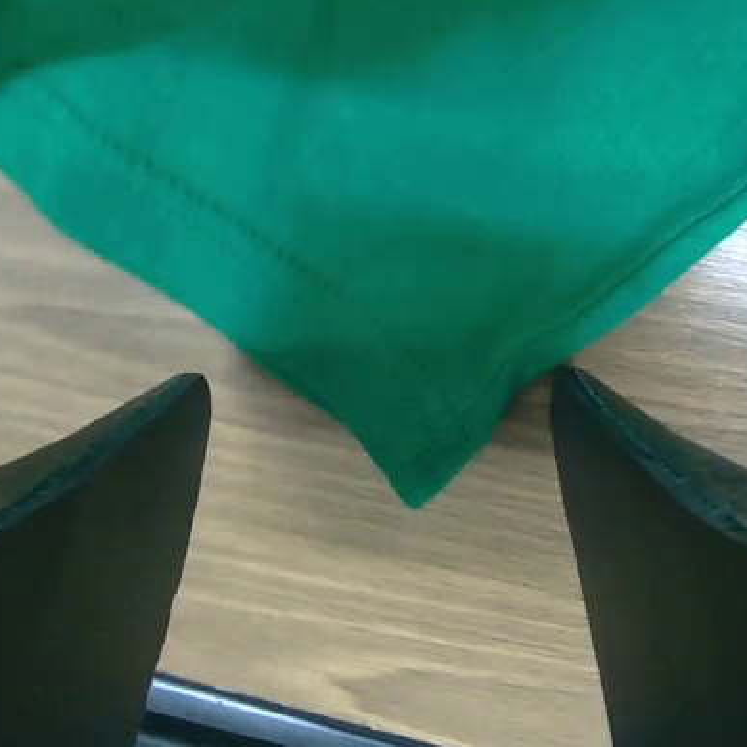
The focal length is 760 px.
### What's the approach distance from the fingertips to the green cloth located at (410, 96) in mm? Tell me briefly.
Still 29 millimeters.

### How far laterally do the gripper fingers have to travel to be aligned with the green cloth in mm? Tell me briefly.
About 7 millimeters to the right.

